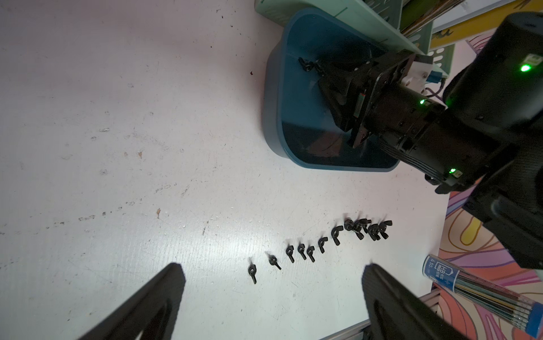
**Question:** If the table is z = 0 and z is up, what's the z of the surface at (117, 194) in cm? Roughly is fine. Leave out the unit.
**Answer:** 0

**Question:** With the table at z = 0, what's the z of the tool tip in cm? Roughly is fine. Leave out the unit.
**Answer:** 16

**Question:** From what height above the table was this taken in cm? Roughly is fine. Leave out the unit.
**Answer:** 24

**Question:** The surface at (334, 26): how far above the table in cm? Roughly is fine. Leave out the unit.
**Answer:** 6

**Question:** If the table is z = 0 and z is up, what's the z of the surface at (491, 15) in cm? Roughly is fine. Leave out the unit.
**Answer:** 13

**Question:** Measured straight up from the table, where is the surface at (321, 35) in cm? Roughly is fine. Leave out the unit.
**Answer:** 4

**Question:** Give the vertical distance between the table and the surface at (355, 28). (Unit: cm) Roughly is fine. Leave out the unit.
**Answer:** 6

